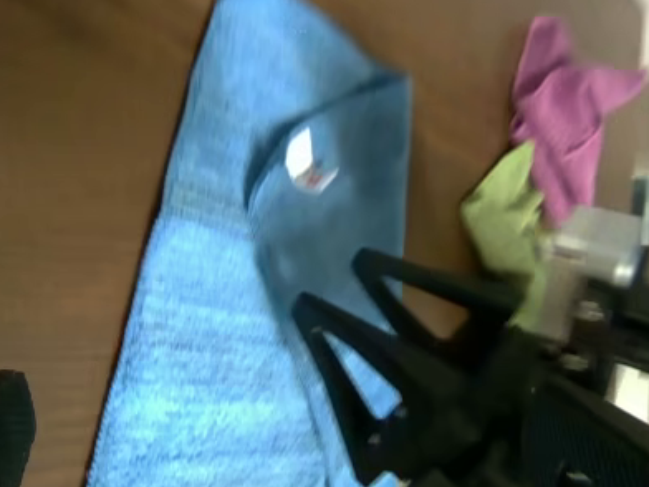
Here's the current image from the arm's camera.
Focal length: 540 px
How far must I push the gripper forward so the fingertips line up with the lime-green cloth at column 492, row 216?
~31.9cm
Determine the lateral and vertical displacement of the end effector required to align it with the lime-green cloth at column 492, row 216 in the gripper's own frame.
right by 17.7cm, down by 12.4cm
